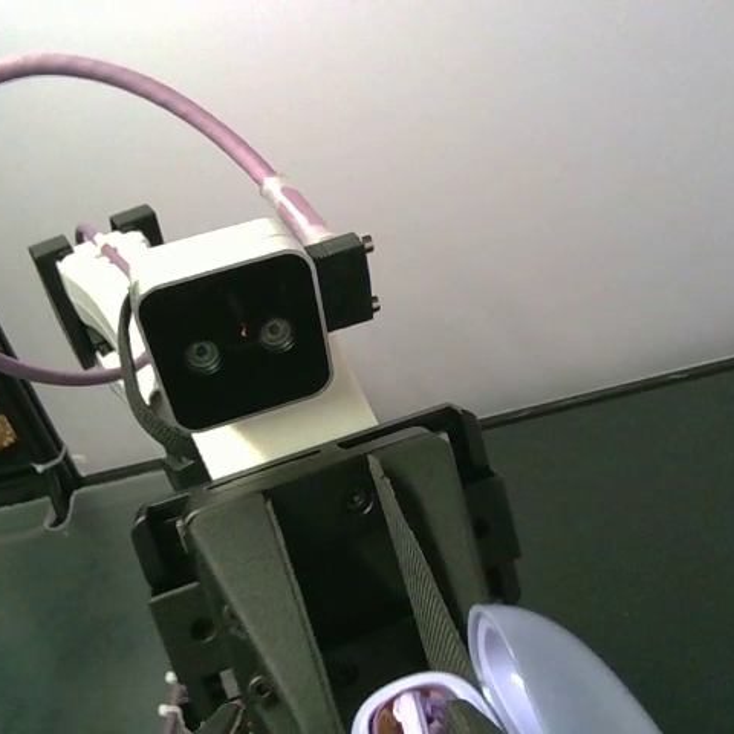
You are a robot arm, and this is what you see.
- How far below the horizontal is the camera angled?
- 34°
